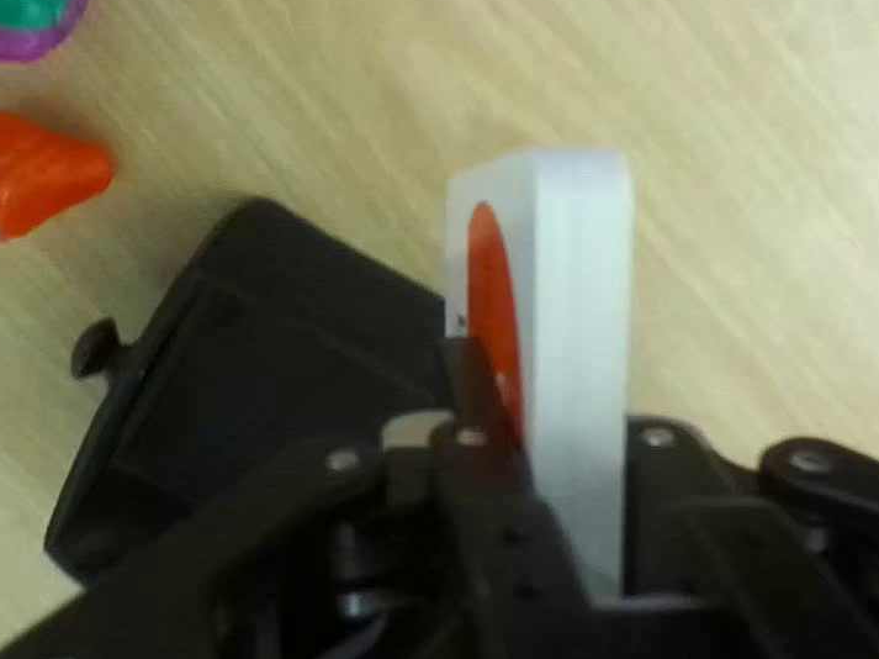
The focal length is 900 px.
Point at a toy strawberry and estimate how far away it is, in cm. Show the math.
Location: (31, 170)
Endpoints: (3, 241), (45, 125)
Size in the image = √((45 - 3)² + (241 - 125)²) = 123 px
Physical size ≈ 4.2 cm
Depth = focal length · physical size / size in the image = 900 · 4.2 / 123 = 30.7 cm
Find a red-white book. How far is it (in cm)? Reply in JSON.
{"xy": [584, 300], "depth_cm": 11.8}
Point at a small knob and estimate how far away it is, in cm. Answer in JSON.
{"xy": [98, 348], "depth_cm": 33.1}
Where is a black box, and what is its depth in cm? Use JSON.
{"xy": [275, 373], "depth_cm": 34.5}
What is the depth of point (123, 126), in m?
0.317
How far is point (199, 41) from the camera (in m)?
0.300
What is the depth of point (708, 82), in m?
0.278
